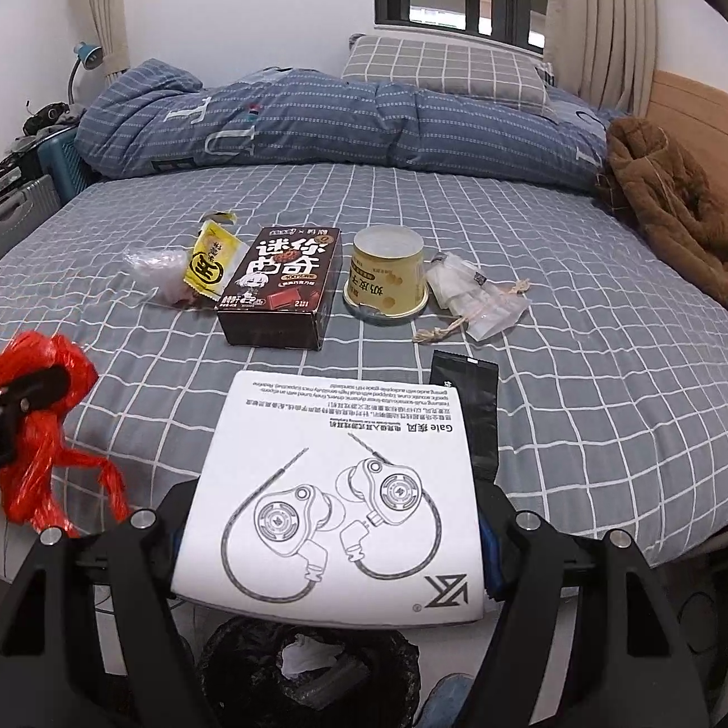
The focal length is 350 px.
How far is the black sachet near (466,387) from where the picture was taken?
26.3 centimeters from the camera.
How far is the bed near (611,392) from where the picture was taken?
26.2 centimeters from the camera.
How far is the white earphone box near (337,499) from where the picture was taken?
7.5 centimeters from the camera.
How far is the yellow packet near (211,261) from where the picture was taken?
34.9 centimeters from the camera.
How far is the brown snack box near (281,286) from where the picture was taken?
29.3 centimeters from the camera.
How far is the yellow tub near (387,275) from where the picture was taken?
29.3 centimeters from the camera.
